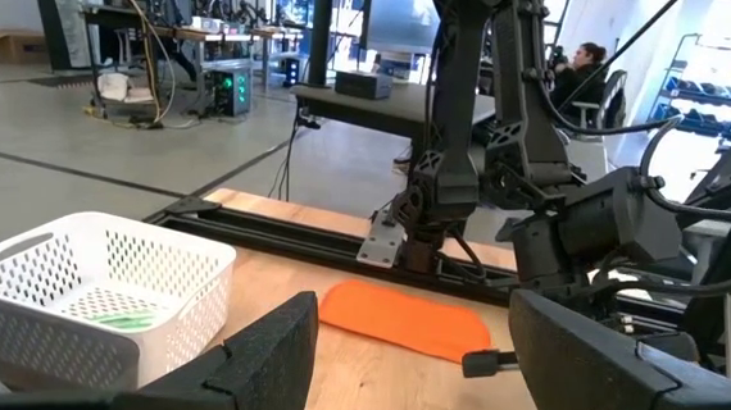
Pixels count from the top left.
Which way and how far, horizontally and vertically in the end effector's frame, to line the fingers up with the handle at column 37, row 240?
0.336m left, then 0.088m down

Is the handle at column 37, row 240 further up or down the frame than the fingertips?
up

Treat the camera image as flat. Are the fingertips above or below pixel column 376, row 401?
above

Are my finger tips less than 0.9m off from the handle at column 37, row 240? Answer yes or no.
yes

